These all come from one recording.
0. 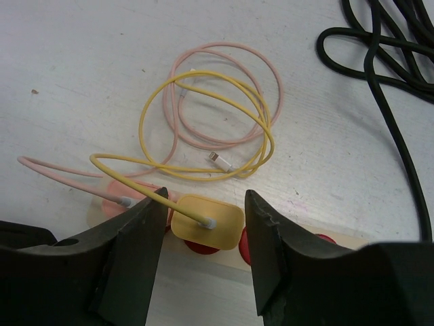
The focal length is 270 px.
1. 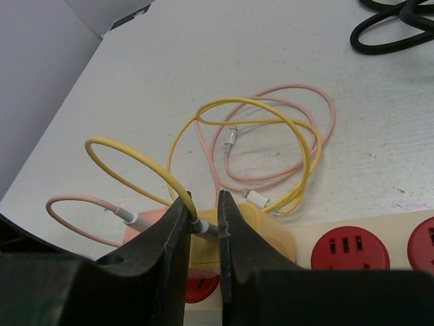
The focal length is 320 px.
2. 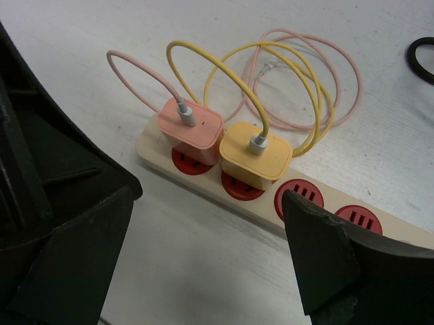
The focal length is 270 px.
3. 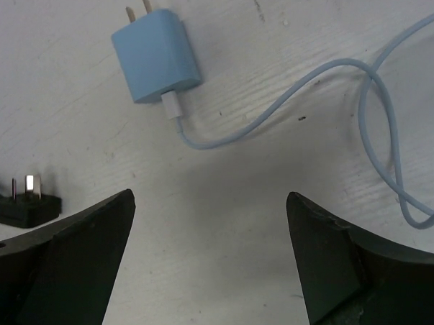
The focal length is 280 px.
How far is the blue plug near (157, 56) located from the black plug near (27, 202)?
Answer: 6.2 inches
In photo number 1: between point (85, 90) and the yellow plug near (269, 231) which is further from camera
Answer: point (85, 90)
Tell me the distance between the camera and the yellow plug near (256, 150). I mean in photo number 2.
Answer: 6.1 inches
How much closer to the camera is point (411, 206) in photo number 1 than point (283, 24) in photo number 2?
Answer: 3.3 inches
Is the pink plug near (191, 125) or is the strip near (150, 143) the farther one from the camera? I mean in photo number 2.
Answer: the strip
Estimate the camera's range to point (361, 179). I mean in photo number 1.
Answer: 8.8 inches
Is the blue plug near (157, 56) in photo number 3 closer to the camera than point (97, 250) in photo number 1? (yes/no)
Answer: yes
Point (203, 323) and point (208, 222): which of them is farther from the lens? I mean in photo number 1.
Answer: point (203, 323)
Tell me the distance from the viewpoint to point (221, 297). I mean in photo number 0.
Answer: 8.9 inches
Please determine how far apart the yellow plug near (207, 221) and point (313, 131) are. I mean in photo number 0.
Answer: 6.2 inches
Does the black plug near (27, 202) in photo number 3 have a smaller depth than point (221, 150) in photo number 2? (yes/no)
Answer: no
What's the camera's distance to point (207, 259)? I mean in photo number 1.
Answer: 5.9 inches
